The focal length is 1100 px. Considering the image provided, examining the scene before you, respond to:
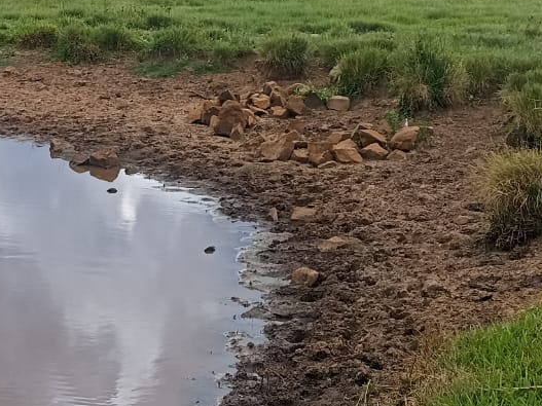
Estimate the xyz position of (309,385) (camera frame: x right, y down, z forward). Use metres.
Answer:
(0.17, 0.86, 5.29)

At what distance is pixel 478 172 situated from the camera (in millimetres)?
8122

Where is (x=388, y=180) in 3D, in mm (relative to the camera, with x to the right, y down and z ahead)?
(887, -178, 8629)

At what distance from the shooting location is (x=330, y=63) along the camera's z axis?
12.1 m

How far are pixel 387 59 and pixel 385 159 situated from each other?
7.50 ft

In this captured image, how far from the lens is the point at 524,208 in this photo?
22.1ft

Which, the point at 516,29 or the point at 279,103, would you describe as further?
the point at 516,29

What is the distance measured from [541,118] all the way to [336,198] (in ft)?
5.84

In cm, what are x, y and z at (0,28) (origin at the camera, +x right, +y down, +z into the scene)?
(-367, -238, 1459)

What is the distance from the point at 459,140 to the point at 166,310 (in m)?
3.85

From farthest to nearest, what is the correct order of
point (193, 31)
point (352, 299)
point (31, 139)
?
point (193, 31), point (31, 139), point (352, 299)

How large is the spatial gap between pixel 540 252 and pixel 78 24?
30.9ft

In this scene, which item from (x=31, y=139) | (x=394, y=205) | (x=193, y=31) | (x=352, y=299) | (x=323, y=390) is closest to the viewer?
(x=323, y=390)

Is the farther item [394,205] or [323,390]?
[394,205]

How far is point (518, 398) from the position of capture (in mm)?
4108

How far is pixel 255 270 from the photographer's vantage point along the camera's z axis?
23.3ft

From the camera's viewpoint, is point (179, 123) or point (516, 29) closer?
point (179, 123)

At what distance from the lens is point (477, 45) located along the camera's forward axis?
12557mm

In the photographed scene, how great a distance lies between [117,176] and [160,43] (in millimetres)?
4184

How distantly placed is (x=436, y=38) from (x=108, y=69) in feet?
12.6

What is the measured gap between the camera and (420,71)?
10.5 m

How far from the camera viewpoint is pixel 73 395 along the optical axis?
521 centimetres

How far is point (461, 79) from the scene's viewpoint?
1041 centimetres
